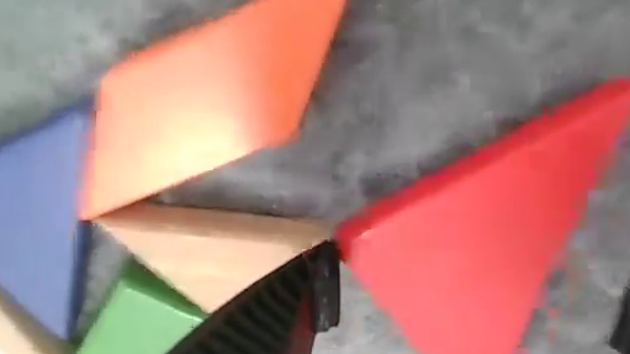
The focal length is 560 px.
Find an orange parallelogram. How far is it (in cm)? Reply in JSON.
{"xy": [218, 93], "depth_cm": 10.1}
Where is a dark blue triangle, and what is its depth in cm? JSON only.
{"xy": [30, 231], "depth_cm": 12.3}
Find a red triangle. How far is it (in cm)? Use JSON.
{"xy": [454, 253], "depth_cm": 12.0}
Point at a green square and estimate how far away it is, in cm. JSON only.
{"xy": [144, 317], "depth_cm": 13.4}
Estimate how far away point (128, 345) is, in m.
0.140
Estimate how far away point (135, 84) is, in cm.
10.2
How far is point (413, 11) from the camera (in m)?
0.103
